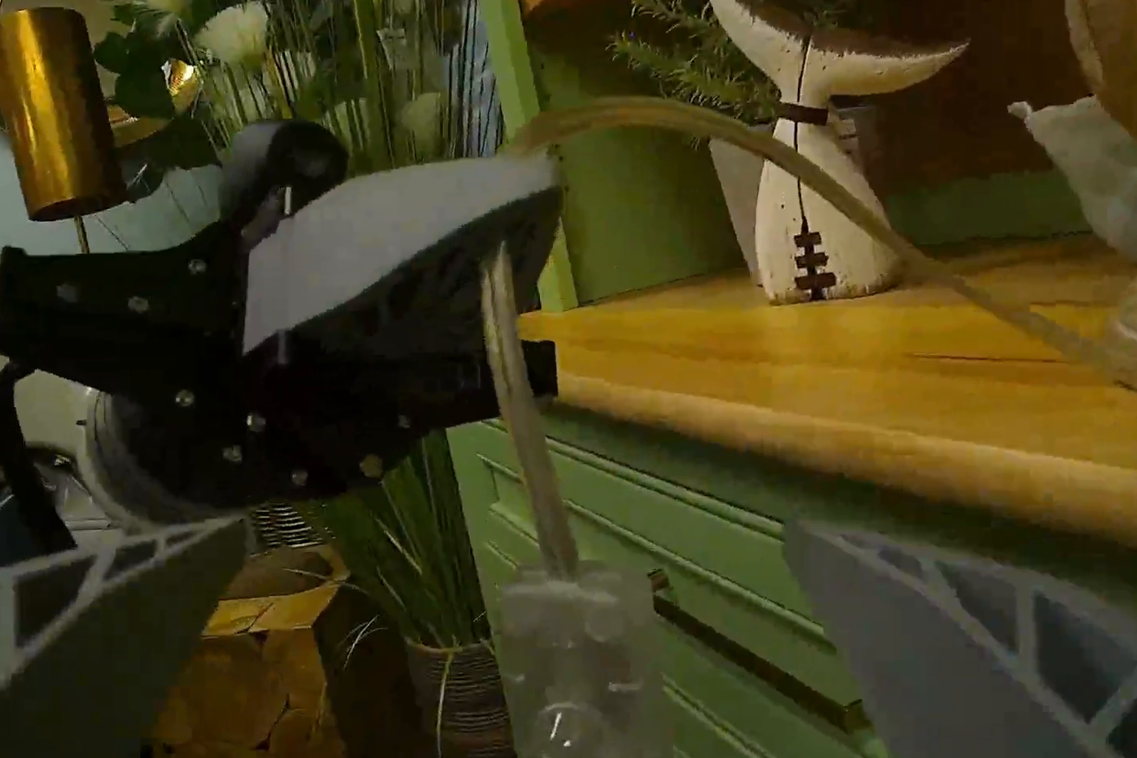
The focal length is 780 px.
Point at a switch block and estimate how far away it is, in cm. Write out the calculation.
Pixel: (595, 720)
Endpoints: (514, 733), (666, 713)
Span in the image = √((666 - 514)² + (733 - 713)²) = 153 px
Physical span ≈ 2.6 cm
Depth = focal length · physical span / span in the image = 780 · 2.6 / 153 = 13.3 cm
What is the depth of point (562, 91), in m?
0.78
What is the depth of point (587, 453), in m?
0.47
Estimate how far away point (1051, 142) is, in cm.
35.6
